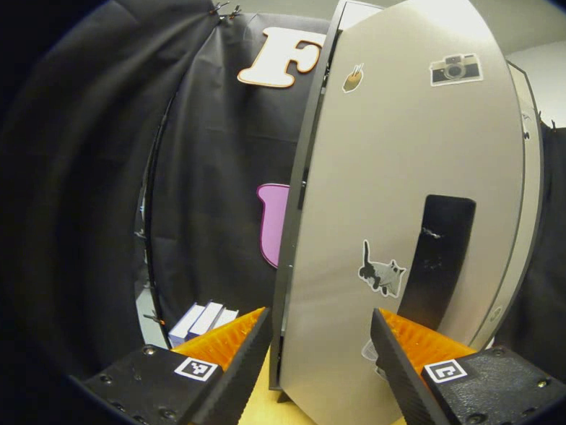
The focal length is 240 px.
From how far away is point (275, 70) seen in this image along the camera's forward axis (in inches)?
22.49

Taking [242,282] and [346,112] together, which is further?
[242,282]

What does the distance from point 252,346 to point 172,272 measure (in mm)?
640

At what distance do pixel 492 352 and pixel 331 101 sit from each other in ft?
1.037

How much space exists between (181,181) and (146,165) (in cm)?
12.1

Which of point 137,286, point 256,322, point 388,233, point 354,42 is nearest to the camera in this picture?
point 256,322

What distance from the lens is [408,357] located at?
0.235 feet

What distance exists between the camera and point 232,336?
0.347ft

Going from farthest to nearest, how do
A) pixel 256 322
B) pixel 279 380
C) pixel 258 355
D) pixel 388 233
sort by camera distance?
pixel 279 380, pixel 388 233, pixel 256 322, pixel 258 355

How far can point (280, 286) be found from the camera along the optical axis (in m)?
0.312

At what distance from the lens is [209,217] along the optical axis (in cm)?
66.2

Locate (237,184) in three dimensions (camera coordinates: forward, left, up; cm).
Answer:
(65.6, 13.2, 9.0)

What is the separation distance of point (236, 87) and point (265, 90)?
0.095 m

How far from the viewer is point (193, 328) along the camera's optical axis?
0.387 m

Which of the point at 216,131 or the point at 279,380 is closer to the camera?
the point at 279,380

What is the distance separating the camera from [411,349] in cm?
7.8

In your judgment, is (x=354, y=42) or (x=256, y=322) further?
(x=354, y=42)

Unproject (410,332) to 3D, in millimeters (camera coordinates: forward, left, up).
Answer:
(95, -65, -75)

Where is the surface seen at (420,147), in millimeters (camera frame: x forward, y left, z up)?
(140, -98, 55)

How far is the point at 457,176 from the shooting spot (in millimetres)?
112

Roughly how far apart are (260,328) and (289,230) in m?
0.191

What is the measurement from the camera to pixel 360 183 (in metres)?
0.202

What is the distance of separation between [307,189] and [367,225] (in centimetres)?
11.7
